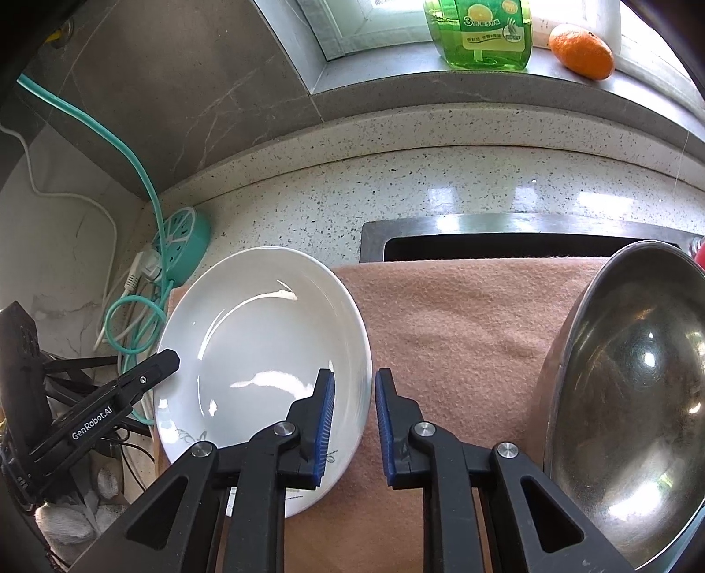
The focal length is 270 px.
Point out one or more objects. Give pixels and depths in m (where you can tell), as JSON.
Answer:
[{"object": "green soap bottle", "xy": [480, 31]}, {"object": "peach cloth", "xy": [463, 318], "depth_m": 0.148}, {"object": "steel bowl", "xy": [630, 388]}, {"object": "orange", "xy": [581, 50]}]

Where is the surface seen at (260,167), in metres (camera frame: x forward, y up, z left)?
(0.286, 0.169, 0.114)

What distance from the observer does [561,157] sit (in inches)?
7.57

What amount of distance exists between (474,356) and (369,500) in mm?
101

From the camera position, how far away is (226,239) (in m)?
0.29

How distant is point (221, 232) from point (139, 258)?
0.11 meters

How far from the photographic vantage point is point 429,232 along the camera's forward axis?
20.8 centimetres

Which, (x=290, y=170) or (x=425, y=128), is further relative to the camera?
(x=290, y=170)

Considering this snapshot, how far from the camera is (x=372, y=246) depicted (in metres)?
0.22

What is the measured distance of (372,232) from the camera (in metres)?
0.23

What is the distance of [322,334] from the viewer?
156 millimetres

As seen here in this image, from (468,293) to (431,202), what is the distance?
11.0cm

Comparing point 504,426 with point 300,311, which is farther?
point 300,311

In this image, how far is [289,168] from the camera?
0.942 ft

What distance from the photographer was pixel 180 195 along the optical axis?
0.33 metres

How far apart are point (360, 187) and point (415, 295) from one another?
14.6 cm

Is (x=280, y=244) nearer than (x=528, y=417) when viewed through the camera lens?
No

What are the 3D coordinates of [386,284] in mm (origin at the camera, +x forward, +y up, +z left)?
(169, 14, -20)
